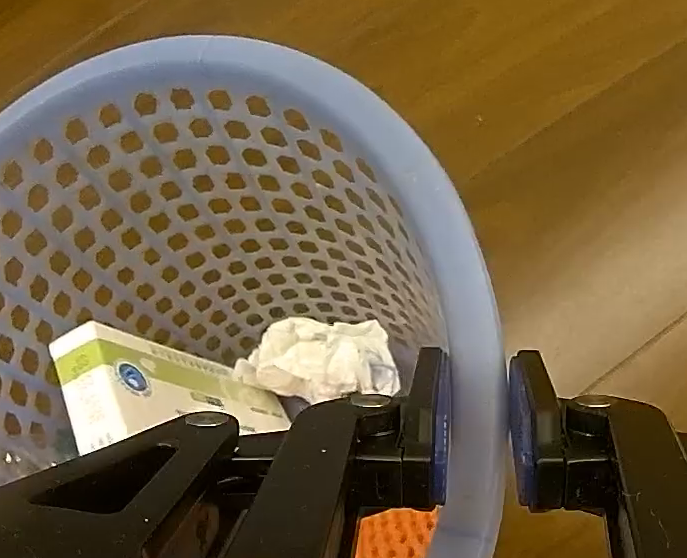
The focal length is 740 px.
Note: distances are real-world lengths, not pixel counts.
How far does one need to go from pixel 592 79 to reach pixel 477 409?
400mm

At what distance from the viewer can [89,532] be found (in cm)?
7.0

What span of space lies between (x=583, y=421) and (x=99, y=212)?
163mm

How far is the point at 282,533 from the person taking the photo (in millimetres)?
70

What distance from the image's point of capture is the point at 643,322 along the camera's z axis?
0.40m

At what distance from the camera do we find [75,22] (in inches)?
23.25

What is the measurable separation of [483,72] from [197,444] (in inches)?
17.31

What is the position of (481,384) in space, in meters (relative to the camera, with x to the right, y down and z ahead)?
(0.023, 0.018, 0.125)

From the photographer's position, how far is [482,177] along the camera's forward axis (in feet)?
1.50

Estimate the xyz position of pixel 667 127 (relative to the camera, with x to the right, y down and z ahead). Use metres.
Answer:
(0.207, -0.096, 0.440)

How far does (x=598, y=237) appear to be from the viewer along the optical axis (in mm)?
428

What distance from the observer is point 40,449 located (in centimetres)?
22.4

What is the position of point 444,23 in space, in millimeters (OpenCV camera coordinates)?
(70, -181, 505)

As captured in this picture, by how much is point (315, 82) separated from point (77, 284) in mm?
110

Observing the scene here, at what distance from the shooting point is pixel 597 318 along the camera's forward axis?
411 mm

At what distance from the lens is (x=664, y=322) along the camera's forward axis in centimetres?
40.1

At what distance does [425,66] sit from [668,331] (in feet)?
0.79

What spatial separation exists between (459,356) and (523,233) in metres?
0.32
